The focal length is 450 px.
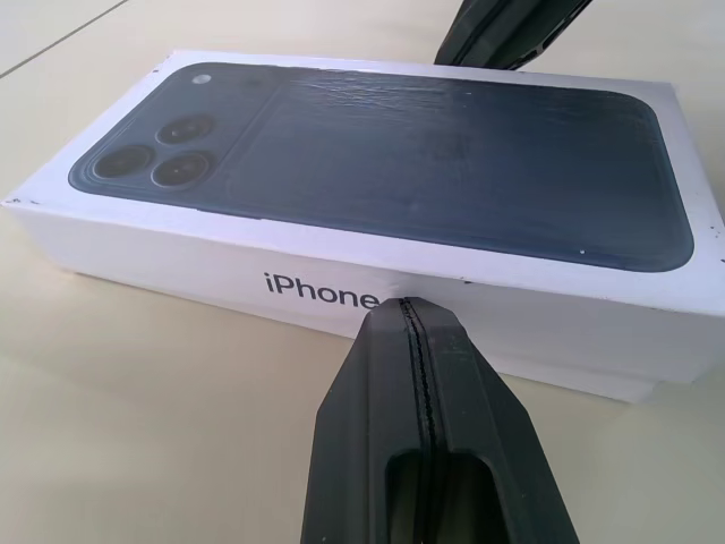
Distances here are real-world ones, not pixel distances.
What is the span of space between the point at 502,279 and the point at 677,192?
5.3 cm

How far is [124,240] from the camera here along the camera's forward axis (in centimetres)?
11.7

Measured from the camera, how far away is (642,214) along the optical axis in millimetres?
99

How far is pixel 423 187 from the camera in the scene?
0.357 ft

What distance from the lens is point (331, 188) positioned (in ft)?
0.36

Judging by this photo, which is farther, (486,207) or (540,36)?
(540,36)

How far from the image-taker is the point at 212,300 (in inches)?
5.13

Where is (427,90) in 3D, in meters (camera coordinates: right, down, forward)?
(0.020, -0.058, 0.140)

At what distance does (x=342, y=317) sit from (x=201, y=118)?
0.08 metres

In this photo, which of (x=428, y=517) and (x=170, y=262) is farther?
(x=170, y=262)

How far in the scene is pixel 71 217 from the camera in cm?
11.6

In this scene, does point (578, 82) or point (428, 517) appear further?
point (578, 82)

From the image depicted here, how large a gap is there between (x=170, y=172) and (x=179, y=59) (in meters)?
0.08

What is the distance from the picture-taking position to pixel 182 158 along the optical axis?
5.00 inches

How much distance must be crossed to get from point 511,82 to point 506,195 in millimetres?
54

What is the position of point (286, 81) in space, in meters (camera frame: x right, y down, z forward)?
(-0.026, -0.066, 0.153)

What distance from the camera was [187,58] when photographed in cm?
17.2

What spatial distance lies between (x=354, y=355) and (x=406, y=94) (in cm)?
9.6

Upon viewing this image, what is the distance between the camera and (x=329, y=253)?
0.10 meters

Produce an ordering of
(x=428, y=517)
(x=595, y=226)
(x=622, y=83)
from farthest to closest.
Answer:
1. (x=622, y=83)
2. (x=595, y=226)
3. (x=428, y=517)

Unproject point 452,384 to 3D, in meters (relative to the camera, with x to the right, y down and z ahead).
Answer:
(0.013, 0.016, 0.065)

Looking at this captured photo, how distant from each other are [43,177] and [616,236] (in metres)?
0.15

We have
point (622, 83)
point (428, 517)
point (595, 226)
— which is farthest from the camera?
point (622, 83)
